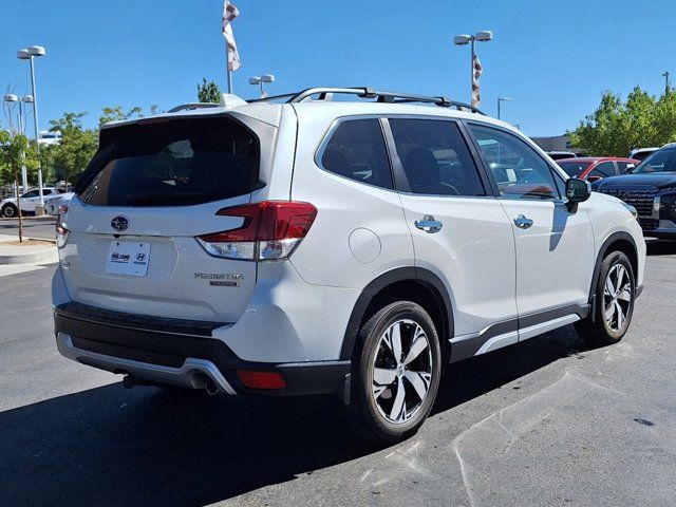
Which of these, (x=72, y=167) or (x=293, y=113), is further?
(x=72, y=167)

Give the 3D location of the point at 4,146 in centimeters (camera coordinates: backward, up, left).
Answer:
(-1706, 274, 852)

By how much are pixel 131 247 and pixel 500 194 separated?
7.80 feet

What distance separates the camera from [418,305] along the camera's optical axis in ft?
12.4

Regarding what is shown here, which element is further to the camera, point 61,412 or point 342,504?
point 61,412

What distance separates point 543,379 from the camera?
485 centimetres

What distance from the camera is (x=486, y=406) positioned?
4.32m

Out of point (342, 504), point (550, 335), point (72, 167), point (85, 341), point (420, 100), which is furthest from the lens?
point (72, 167)

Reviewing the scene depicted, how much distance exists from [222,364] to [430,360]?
4.26 ft

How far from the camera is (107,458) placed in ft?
12.1

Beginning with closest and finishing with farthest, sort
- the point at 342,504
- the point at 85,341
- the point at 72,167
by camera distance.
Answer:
the point at 342,504 → the point at 85,341 → the point at 72,167

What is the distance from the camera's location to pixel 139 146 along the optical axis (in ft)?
12.4

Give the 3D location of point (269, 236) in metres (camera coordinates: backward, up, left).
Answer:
(-3.11, 0.08, 0.32)

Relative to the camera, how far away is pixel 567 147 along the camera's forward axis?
50.9 meters

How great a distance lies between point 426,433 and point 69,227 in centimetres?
240

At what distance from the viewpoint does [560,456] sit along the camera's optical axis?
357cm

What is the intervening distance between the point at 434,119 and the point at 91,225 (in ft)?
7.11

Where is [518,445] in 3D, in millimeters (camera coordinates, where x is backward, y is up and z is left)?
(-3711, -1066, -1002)

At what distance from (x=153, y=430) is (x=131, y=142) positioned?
1751mm

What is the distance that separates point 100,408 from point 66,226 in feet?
4.45

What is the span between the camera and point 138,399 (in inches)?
184

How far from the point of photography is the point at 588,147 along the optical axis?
3931 cm
